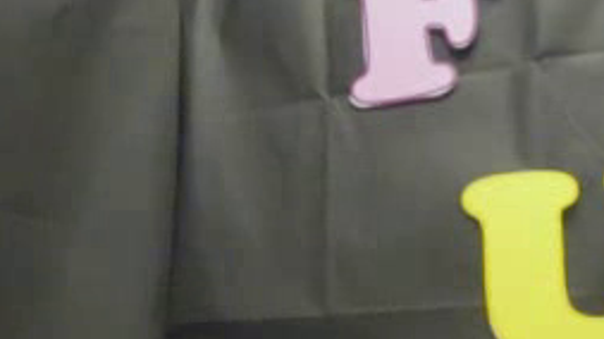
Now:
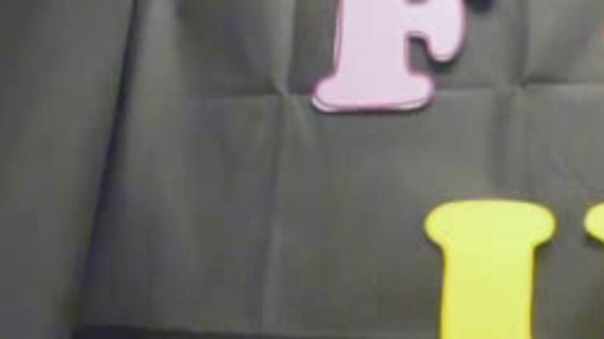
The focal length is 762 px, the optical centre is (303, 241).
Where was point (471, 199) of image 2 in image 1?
[500, 173]
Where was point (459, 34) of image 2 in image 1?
[473, 21]
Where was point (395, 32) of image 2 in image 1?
[415, 26]
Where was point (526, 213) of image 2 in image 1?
[550, 181]
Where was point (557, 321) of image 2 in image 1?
[589, 277]
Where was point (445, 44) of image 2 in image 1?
[461, 32]
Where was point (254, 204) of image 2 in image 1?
[311, 200]
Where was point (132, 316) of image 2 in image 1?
[215, 312]
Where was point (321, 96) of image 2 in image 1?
[356, 95]
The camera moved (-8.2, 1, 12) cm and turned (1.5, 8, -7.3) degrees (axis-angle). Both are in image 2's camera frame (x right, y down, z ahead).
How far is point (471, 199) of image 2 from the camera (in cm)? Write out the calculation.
Same point in image 1: (500, 173)
Lens distortion: too large to triangulate
Depth: about 105.6 cm
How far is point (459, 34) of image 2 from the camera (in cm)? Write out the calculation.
Same point in image 1: (473, 21)
Lens distortion: too large to triangulate
Depth: about 115.8 cm
